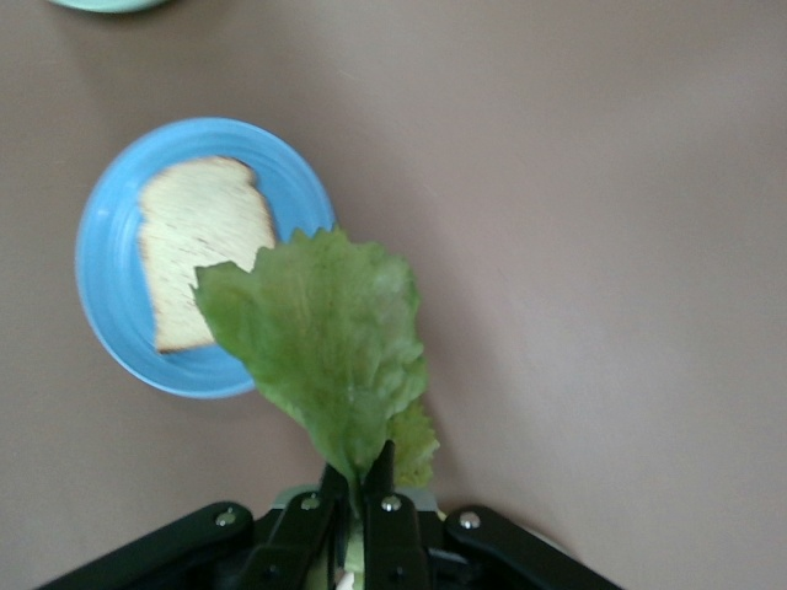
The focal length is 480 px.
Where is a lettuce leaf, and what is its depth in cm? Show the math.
Pixel: (317, 322)
Edges: (298, 231), (326, 460)
Apparent span = √((326 − 298)² + (460 − 231)²) = 231 px
Physical span ≈ 7.5 cm
Distance from the camera = focal length × physical span ÷ apparent span = 480 × 7.5 ÷ 231 = 15.6 cm
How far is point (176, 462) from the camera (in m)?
0.360
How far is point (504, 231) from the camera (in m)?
0.329
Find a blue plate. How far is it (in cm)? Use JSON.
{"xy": [111, 275], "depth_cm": 34.9}
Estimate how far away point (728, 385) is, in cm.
30.5
